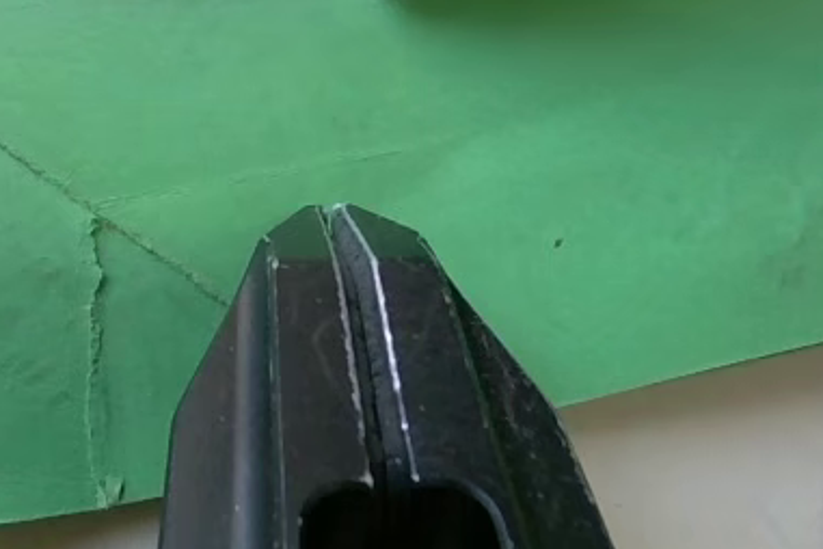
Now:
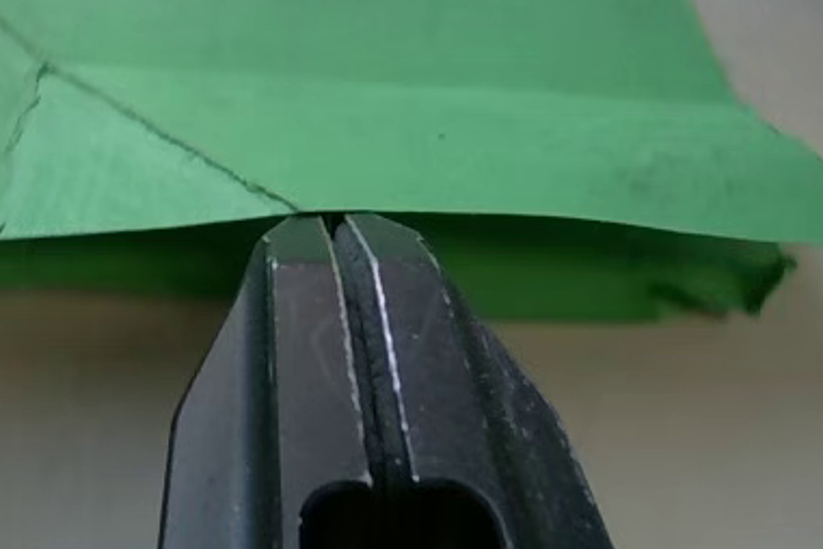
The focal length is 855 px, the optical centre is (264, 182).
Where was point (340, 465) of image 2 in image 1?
on the gripper
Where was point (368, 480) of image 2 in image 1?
on the gripper
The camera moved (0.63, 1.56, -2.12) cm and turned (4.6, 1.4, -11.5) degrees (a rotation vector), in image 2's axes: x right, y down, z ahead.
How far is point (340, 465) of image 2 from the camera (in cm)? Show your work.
In image 1: it moves with the camera, so can't triangulate
Estimated depth ≈ 5.9 cm
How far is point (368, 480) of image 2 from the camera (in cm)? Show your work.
In image 1: it moves with the camera, so can't triangulate
Estimated depth ≈ 5.9 cm
